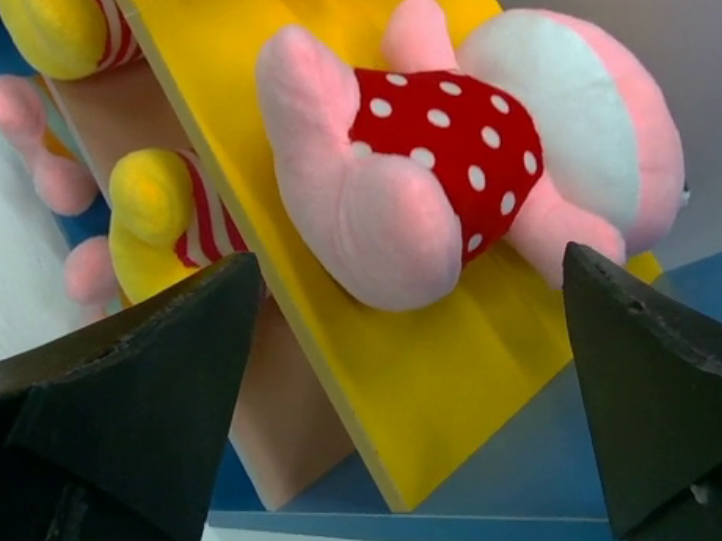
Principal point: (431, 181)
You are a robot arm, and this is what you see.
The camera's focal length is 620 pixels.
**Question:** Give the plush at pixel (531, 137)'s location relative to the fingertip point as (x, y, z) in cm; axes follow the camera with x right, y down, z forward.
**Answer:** [4.2, -3.6, 8.2]

